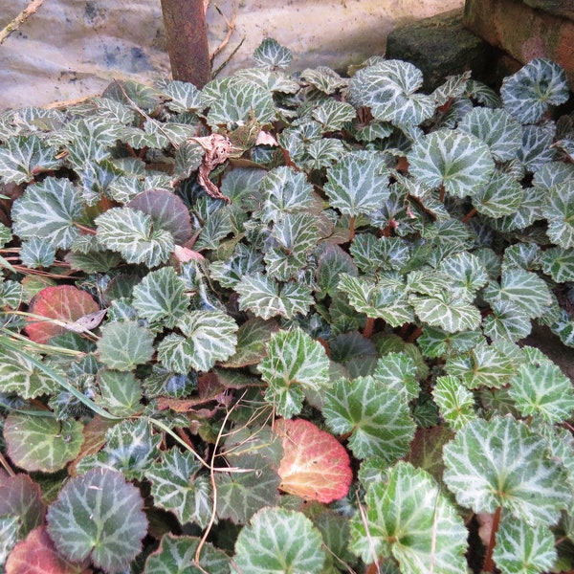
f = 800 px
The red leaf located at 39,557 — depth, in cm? 49.7 cm from the camera.
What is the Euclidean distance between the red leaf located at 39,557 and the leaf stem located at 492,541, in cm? I'd say 28.7 cm.
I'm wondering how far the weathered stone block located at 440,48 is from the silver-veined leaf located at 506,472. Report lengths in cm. Best guess: 56.5 cm.
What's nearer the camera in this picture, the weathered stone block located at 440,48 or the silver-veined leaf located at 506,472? It's the silver-veined leaf.
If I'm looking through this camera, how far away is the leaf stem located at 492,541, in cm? 52.1 cm or so.
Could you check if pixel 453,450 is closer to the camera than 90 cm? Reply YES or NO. YES.
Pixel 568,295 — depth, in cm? About 72.9 cm from the camera.
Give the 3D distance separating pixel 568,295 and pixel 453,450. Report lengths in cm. Close to 28.2 cm.
